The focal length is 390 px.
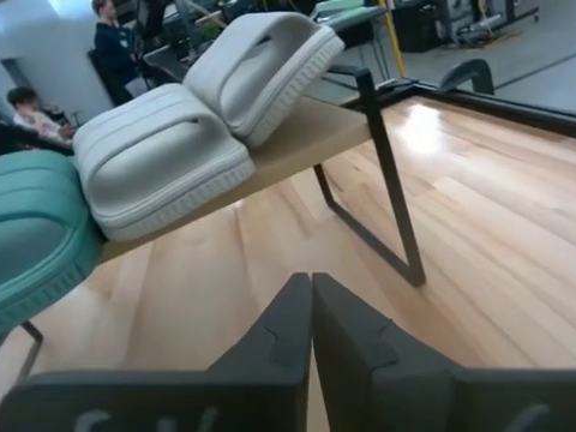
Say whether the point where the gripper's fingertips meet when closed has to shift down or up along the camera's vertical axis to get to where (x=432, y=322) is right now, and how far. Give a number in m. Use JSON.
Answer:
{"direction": "down", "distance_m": 0.059}

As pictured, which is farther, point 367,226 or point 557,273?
point 367,226

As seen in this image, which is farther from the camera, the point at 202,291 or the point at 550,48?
the point at 550,48

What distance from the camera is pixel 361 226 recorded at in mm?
429

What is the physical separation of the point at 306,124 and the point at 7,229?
203 millimetres

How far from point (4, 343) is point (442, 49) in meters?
4.660

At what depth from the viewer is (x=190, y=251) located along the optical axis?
52.2cm

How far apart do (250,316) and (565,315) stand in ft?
0.808

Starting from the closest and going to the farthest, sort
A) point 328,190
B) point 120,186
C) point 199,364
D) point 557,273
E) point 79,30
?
point 120,186
point 557,273
point 199,364
point 328,190
point 79,30

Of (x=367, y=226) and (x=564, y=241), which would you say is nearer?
(x=564, y=241)

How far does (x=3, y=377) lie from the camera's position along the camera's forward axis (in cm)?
42.4

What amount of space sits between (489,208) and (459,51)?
166.88 inches

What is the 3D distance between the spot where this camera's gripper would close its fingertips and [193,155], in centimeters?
14.7

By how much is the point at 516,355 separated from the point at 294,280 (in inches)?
8.45

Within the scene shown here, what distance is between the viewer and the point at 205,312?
1.297 ft

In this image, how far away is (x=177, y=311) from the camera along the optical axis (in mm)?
415

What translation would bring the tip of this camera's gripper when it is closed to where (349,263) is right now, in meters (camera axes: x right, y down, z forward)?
(0.053, 0.027, 0.273)

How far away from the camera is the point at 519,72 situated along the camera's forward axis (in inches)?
116.04

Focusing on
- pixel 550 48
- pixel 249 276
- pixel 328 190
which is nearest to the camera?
pixel 249 276

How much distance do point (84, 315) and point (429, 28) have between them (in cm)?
485.0

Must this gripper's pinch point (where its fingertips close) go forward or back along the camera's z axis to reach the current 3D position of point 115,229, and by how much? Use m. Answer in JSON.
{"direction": "forward", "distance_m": 0.096}

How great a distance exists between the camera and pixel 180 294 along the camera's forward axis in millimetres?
441

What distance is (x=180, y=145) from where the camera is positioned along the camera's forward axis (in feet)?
0.758

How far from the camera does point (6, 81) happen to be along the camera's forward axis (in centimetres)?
459.4

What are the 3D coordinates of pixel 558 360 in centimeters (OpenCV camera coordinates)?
(16.2, 8.7, 23.5)

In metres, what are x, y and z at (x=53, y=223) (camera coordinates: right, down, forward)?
(-0.125, 0.004, 0.203)

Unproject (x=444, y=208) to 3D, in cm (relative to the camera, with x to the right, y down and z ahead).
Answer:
(16.1, -0.8, 40.5)
